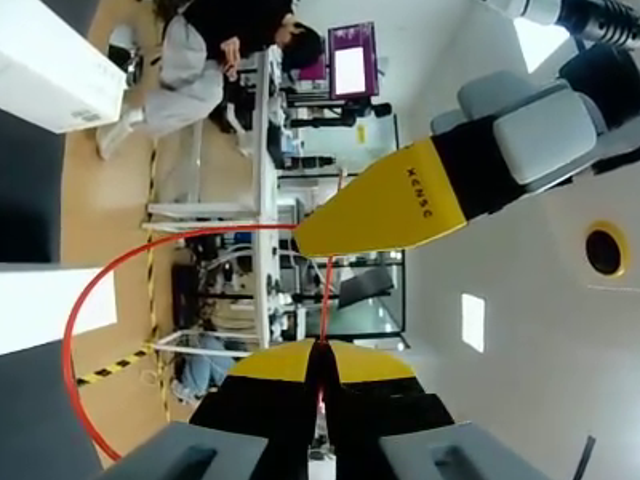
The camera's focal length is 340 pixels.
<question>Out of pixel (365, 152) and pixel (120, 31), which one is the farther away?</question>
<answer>pixel (365, 152)</answer>
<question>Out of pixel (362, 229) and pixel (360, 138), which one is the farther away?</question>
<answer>pixel (360, 138)</answer>
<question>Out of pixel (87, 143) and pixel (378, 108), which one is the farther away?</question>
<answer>pixel (378, 108)</answer>
